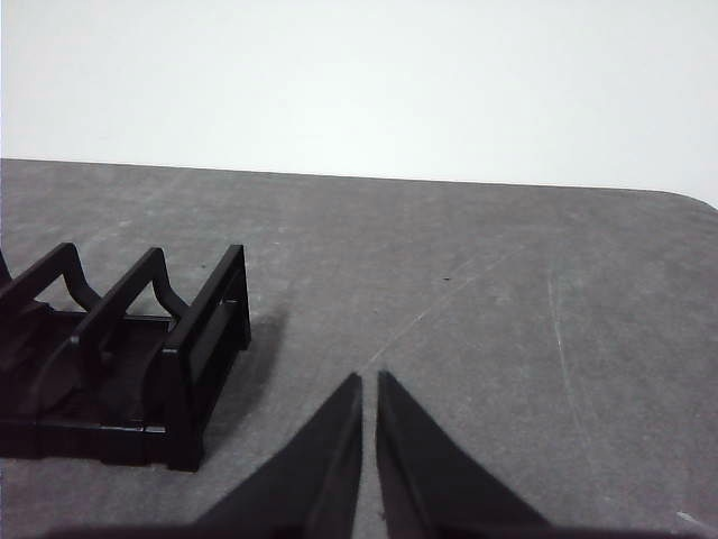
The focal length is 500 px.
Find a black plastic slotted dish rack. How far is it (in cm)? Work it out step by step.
Location: (110, 410)
Edges: (123, 463), (125, 273)
Apparent size = sqrt((125 - 123)**2 + (463 - 273)**2) = 190 px
Physical size ~ 10.4 cm
Distance from the camera = focal length * physical size / apparent size = 500 * 10.4 / 190 = 27.4 cm
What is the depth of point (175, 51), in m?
0.67
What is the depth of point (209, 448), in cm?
28.4
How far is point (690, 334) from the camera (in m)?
0.41
